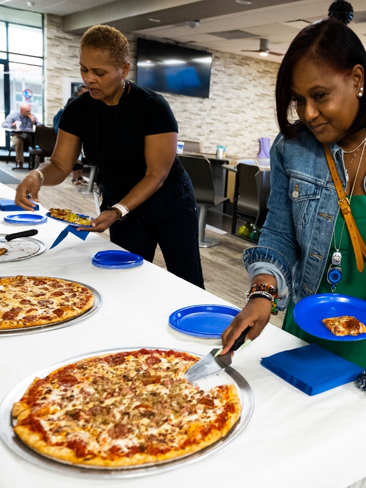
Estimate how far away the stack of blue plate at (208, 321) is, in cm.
114.1
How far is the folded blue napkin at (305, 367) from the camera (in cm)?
91.3
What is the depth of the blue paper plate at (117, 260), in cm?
156.5
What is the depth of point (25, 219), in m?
2.03
